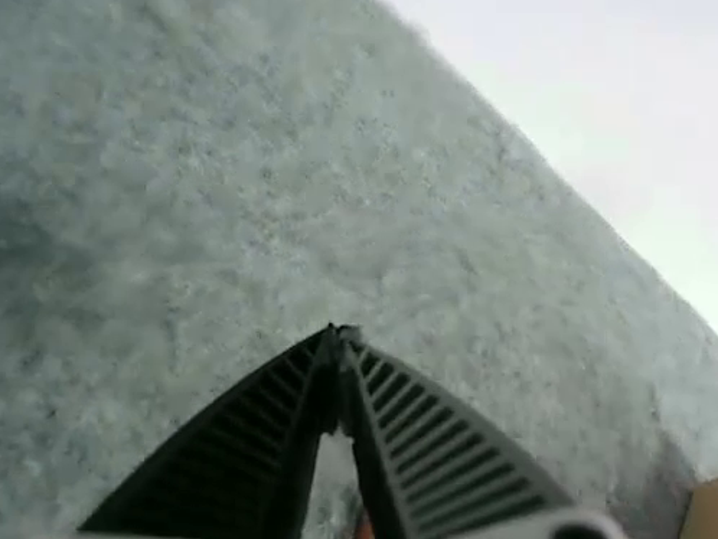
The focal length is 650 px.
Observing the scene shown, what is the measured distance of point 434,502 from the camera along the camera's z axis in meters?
0.086

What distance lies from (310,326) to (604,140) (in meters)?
0.302

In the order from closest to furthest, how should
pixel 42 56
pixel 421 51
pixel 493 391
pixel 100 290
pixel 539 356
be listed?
pixel 100 290, pixel 42 56, pixel 493 391, pixel 539 356, pixel 421 51

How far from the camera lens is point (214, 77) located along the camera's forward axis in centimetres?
28.4

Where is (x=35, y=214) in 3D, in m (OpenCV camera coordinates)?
(-0.099, -0.017, 0.202)

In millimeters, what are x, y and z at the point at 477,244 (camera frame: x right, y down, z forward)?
(67, -14, 365)

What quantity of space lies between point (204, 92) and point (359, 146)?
0.290 ft

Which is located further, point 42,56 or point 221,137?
point 221,137

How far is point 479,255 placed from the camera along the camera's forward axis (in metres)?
0.361

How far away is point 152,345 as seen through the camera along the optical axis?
0.207 metres

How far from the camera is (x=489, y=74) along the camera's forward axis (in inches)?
17.45

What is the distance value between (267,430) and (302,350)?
25mm

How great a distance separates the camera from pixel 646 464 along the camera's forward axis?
1.225 feet

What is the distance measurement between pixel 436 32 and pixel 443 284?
197 millimetres

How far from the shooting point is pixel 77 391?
186 millimetres

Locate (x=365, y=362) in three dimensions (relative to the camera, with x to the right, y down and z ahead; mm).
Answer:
(1, 18, 124)

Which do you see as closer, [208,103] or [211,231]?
[211,231]

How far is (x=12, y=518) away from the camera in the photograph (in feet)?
0.534

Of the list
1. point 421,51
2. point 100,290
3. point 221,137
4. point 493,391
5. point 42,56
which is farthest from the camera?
point 421,51

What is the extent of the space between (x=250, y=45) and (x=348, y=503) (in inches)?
8.33

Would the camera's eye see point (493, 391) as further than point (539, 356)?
No

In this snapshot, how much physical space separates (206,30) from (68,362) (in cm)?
17.2

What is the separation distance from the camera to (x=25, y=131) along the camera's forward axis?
0.698 ft
